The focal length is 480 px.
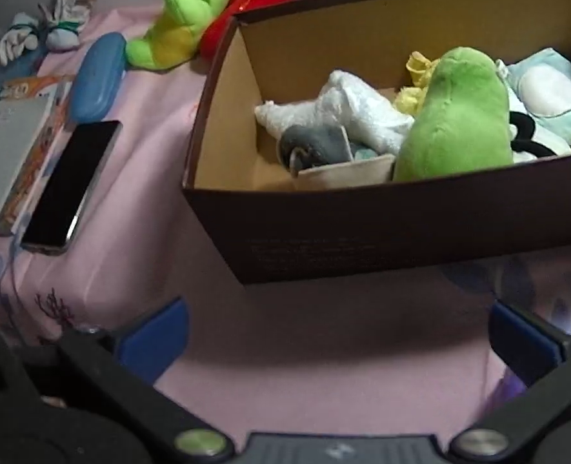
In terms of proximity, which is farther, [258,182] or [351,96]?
[258,182]

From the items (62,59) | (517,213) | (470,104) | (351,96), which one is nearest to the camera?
(517,213)

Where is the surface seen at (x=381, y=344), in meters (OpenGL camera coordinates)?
(0.063, -0.076, -0.312)

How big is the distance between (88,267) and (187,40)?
1.008ft

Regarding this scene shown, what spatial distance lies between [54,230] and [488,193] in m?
0.424

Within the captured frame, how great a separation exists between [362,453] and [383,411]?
241 mm

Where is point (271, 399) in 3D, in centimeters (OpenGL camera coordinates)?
(-1.1, -11.2, -30.9)

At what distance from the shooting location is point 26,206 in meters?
0.524

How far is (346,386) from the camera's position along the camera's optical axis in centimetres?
30.1

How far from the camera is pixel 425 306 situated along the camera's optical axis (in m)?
0.319

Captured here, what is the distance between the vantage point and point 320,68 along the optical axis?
0.442 meters

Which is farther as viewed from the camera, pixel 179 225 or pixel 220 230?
pixel 179 225

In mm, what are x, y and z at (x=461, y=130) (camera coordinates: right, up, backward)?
(111, 64, -286)

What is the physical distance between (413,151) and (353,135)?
0.079m

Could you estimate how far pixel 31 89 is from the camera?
63.8 centimetres

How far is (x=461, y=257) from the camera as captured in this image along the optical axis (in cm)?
32.0

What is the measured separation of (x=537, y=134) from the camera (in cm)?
31.3

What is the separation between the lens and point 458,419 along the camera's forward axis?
0.878 ft

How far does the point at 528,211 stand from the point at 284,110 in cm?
23.1

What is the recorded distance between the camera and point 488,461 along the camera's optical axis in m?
0.058

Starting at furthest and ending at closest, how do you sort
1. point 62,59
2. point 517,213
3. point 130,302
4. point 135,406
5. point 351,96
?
1. point 62,59
2. point 130,302
3. point 351,96
4. point 517,213
5. point 135,406

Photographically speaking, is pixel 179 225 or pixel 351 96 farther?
pixel 179 225

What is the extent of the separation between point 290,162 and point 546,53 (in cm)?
27.0
